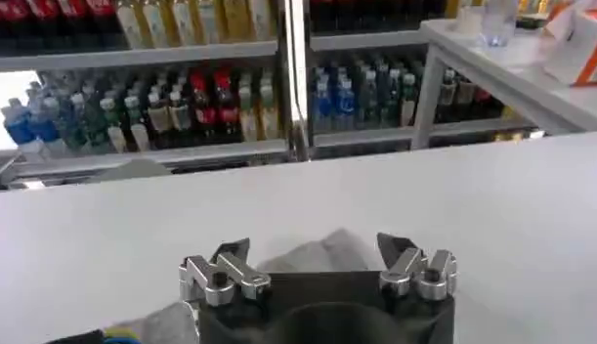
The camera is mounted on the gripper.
Guess how far the point at (582, 147) is from the lens. (Unit: centimeters) Digits only. 32.5
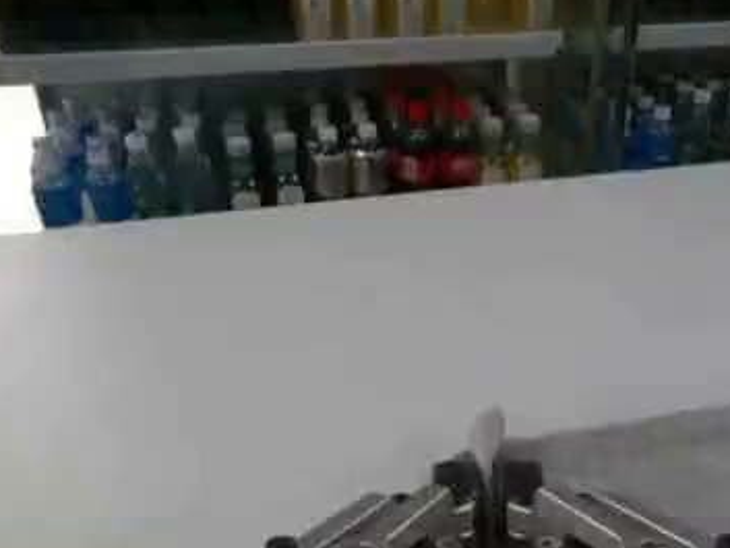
Guess how far the point at (195, 19) is from the lens. (Unit: centimeters) Digits only. 105.0
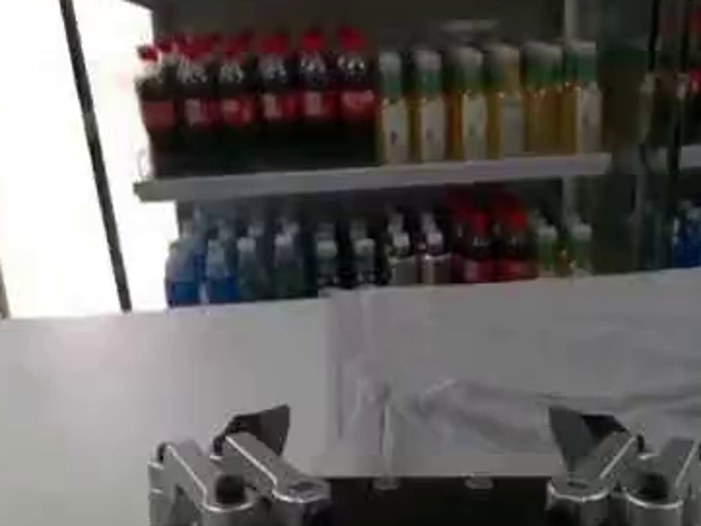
Guess how far the point at (641, 142) is from the lens. (Unit: centimeters) Digits only. 107.9
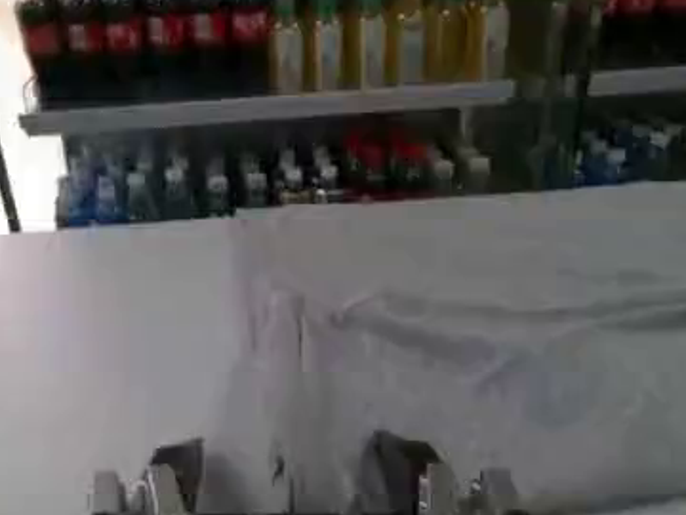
Guess how far the point at (614, 350) is from the lens. (Unit: centimeters) Digits only. 29.3
